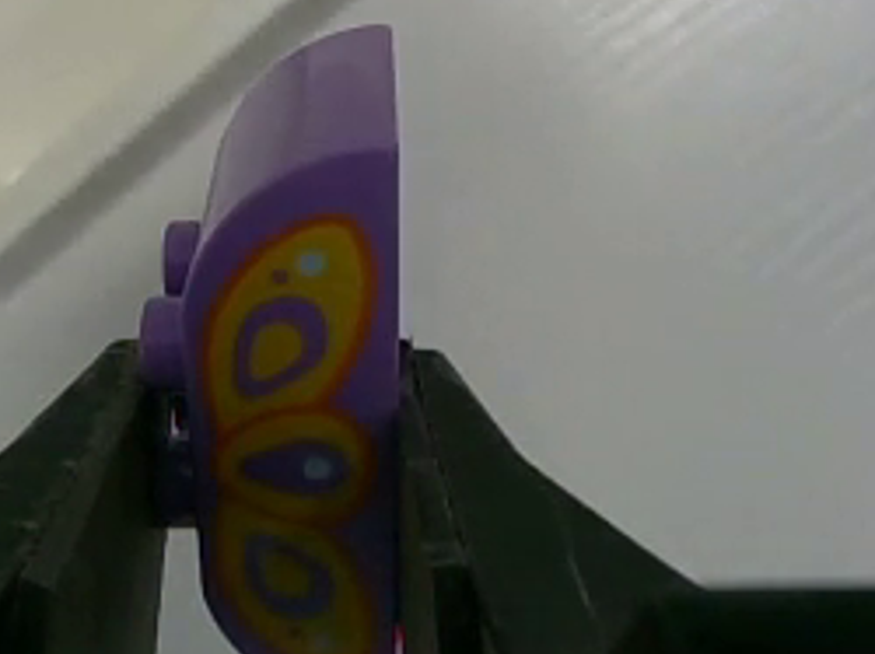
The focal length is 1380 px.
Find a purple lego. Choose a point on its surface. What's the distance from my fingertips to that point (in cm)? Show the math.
Where the fingertips would meet: pixel (279, 372), depth: about 14.9 cm
Purple lego: pixel (271, 337), depth: about 12.4 cm
Forward = object depth - fingertip depth = 12.4 - 14.9 = -2.5 cm
Right of the fingertips: about 0.0 cm
Down from the fingertips: about -0.6 cm
Straight-line distance = sqrt(forward^2 + right^2 + down^2) = sqrt((-2.5)^2 + 0.0^2 + (-0.6)^2) = 2.6 cm
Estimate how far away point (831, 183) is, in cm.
25.4
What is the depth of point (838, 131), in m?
0.253
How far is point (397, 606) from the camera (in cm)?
13.4
